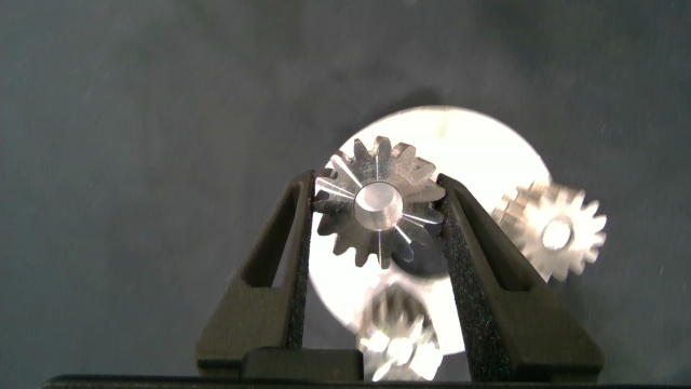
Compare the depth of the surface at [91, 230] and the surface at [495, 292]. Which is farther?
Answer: The surface at [91, 230].
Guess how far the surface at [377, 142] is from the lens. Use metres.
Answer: About 0.109 meters.
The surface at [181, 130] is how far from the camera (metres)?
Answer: About 0.195 meters.
